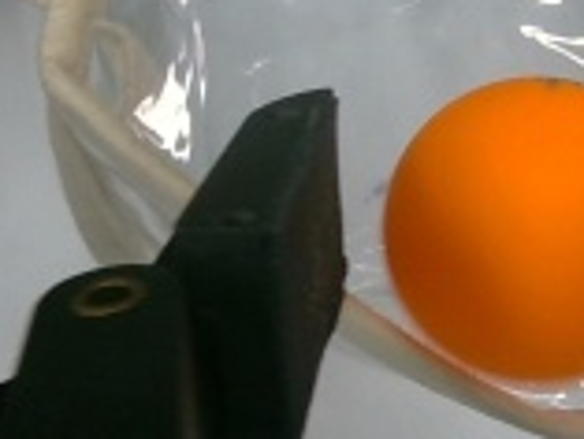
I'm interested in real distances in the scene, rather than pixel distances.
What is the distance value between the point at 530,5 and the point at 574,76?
36 mm

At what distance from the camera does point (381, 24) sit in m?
0.33

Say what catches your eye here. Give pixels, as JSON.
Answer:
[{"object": "orange ball", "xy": [537, 228]}]

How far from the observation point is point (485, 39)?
320mm

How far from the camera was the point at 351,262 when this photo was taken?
1.044 feet

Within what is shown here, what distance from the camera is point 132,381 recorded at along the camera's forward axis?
0.218 ft

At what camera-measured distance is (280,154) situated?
9.2 cm

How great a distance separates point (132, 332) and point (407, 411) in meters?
0.25

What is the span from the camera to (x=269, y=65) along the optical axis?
0.34m

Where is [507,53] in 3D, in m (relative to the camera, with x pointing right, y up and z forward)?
(0.087, 0.067, 0.316)

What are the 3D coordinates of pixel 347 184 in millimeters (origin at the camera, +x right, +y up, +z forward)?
(23, 14, 324)

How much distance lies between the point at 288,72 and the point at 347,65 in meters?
0.03

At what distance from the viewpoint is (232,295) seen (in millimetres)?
79

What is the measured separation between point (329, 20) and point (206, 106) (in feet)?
0.20

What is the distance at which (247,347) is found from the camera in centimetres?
8.1

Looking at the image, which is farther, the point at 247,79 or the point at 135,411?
the point at 247,79
